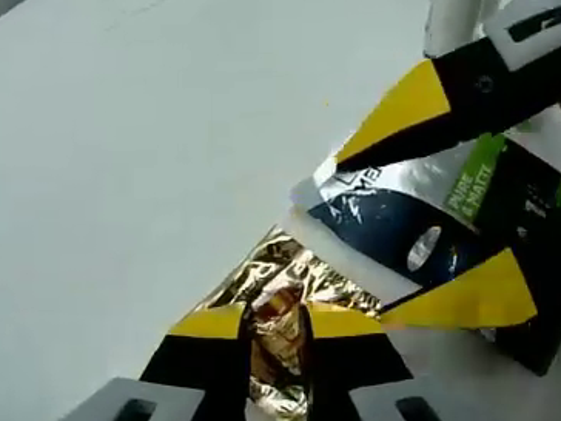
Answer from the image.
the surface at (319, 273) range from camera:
13.8 centimetres
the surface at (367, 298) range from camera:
13.1 centimetres
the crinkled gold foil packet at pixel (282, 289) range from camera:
13.6 centimetres
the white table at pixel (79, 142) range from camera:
19.2 centimetres
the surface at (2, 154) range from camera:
19.3 centimetres
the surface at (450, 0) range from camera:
12.7 centimetres
